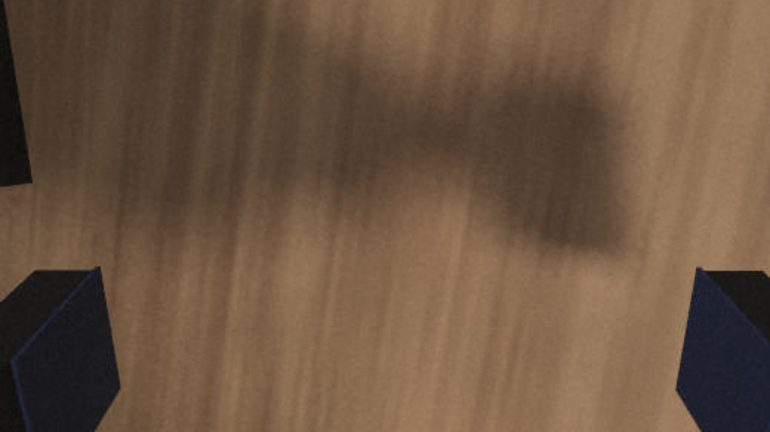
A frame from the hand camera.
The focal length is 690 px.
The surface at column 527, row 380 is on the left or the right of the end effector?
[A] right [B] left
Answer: A
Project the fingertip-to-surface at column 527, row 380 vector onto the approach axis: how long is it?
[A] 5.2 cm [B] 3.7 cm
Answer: B
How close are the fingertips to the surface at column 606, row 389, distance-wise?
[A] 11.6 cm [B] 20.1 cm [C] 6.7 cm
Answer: C
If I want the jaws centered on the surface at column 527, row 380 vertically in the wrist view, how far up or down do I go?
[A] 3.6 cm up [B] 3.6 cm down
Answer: B
